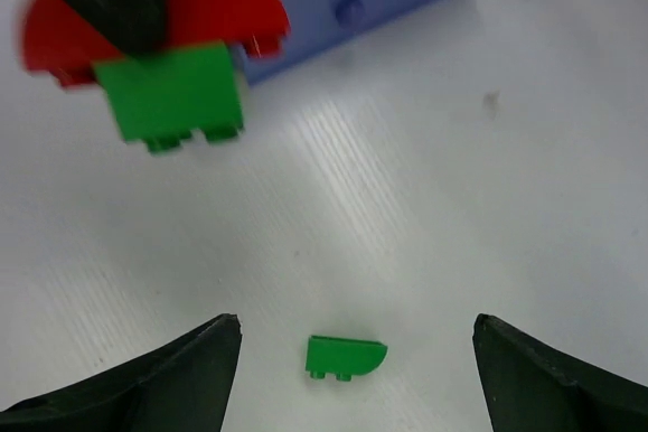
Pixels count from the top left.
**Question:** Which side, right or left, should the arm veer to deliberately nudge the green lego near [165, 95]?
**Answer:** left

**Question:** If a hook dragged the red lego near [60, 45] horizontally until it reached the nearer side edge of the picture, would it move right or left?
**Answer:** left

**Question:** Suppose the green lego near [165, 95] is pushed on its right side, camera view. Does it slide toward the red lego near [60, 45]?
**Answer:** yes

